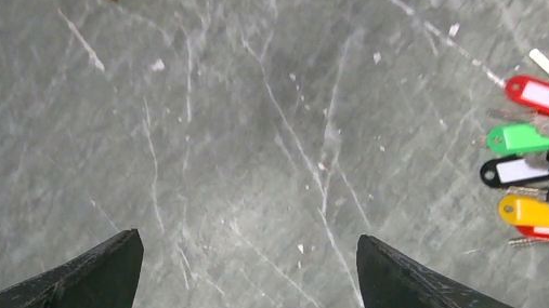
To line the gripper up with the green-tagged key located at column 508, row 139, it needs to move 17.9 centimetres to the right.
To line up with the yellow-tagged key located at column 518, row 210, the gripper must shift right.
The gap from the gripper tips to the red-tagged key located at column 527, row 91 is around 26.0 centimetres.
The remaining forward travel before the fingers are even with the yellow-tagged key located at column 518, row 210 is 9.5 centimetres.
